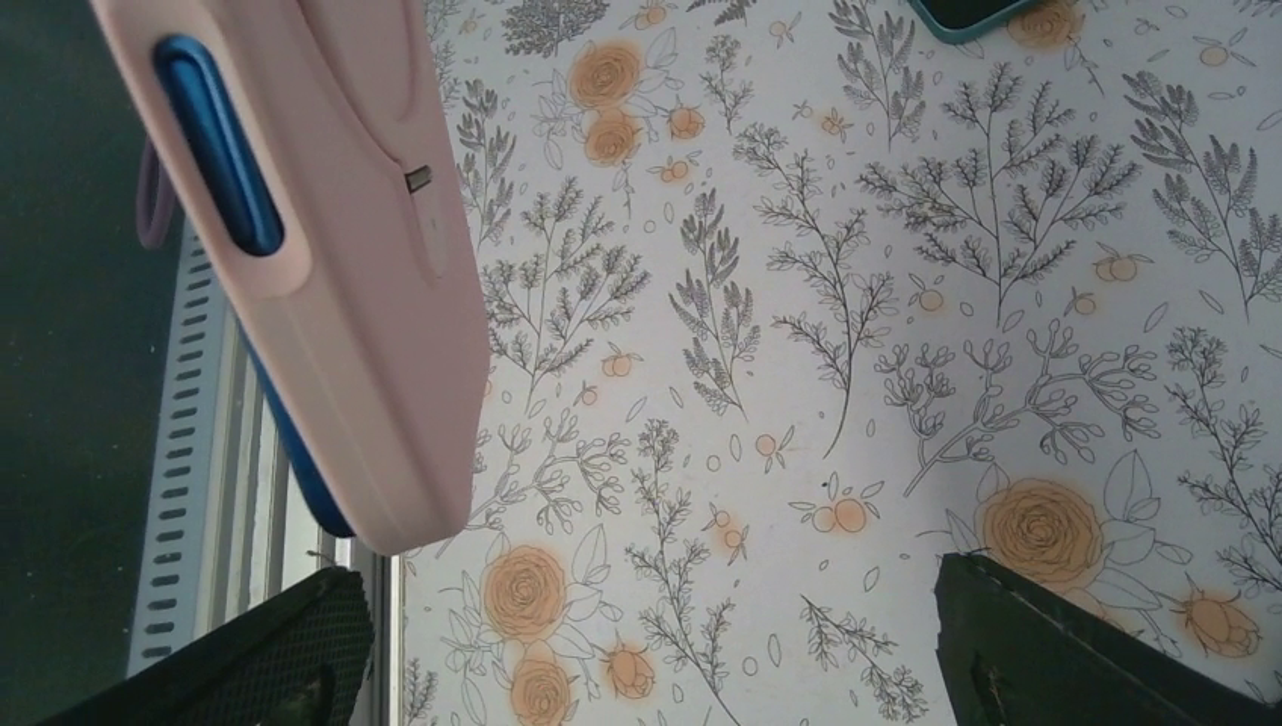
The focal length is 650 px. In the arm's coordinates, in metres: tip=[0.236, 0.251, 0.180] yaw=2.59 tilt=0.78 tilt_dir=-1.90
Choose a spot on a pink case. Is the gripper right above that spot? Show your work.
Pink case: at (348, 257)
Going straight down, the gripper lands at: (756, 589)
Offset right in the image ~ -0.022 m
Offset up in the image ~ 0.034 m
Image right, in the arm's axes = (cos(yaw), sin(yaw)) = (cos(2.59), sin(2.59)) = (-0.852, 0.524)
Image up, in the arm's axes = (-sin(yaw), cos(yaw)) = (-0.524, -0.852)
Move = offset right * image right + offset up * image up = -0.022 * (-0.852, 0.524) + 0.034 * (-0.524, -0.852) = (0.001, -0.040) m
New position = tip + move = (0.236, 0.251) + (0.001, -0.040) = (0.237, 0.211) m
Length of the move = sqrt(0.001**2 + (-0.040)**2) = 0.040 m
Lined up (within 0.02 m)? 0.040 >= 0.02, so no
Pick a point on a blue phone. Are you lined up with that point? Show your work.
Blue phone: at (226, 148)
Going straight down, the gripper lands at: (756, 589)
Offset right in the image ~ -0.027 m
Offset up in the image ~ 0.040 m
Image right, in the arm's axes = (cos(yaw), sin(yaw)) = (cos(2.59), sin(2.59)) = (-0.852, 0.524)
Image up, in the arm's axes = (-sin(yaw), cos(yaw)) = (-0.524, -0.852)
Move = offset right * image right + offset up * image up = -0.027 * (-0.852, 0.524) + 0.040 * (-0.524, -0.852) = (0.002, -0.048) m
New position = tip + move = (0.236, 0.251) + (0.002, -0.048) = (0.238, 0.203) m
Length of the move = sqrt(0.002**2 + (-0.048)**2) = 0.048 m
Lined up (within 0.02 m)? 0.048 >= 0.02, so no
